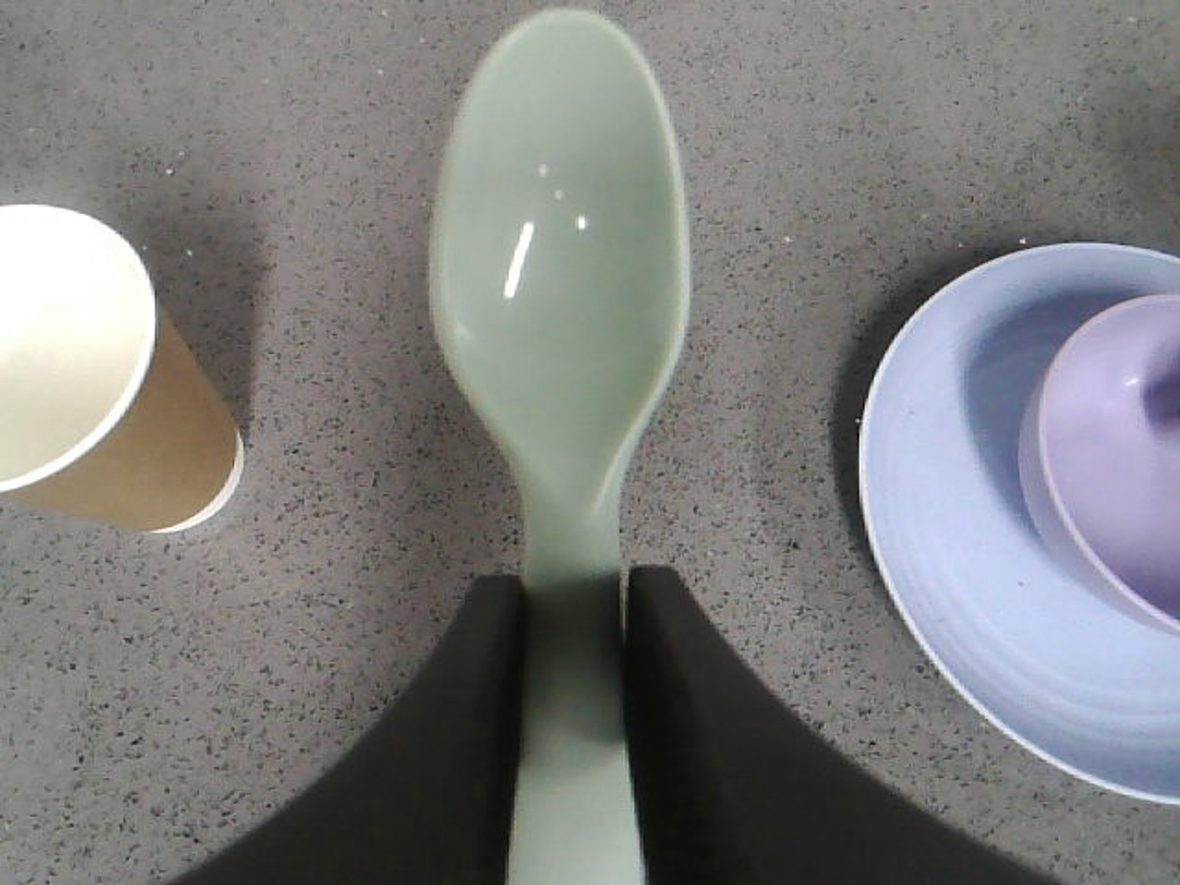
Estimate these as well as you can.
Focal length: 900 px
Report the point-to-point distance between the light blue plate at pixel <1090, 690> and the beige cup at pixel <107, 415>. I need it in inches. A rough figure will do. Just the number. 14
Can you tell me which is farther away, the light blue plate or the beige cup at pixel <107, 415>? light blue plate
